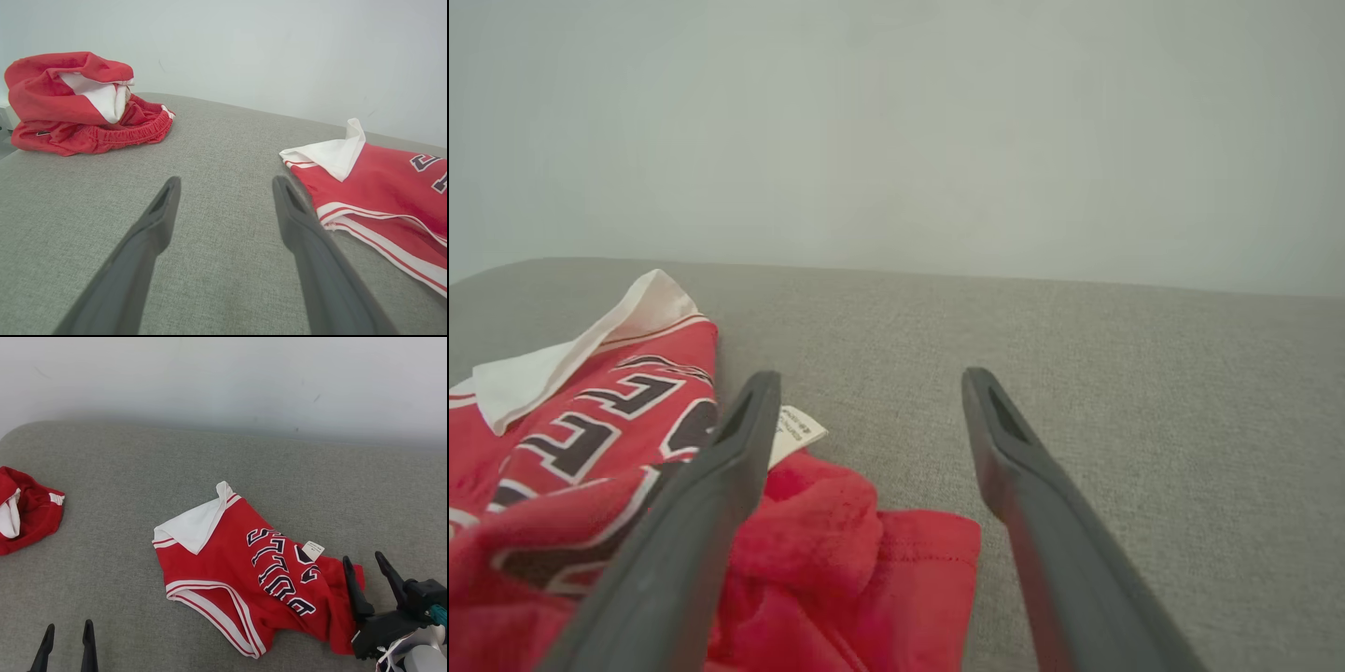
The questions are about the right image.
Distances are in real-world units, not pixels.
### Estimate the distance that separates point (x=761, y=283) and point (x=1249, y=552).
0.356 metres

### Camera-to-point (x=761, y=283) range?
0.389 metres

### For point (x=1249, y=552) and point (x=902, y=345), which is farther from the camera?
Point (x=902, y=345)

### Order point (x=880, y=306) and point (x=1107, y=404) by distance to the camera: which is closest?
Point (x=1107, y=404)

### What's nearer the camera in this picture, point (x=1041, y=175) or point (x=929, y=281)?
Point (x=929, y=281)

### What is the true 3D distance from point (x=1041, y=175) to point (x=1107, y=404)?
0.322 metres

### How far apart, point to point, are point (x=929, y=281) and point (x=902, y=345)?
0.106 metres

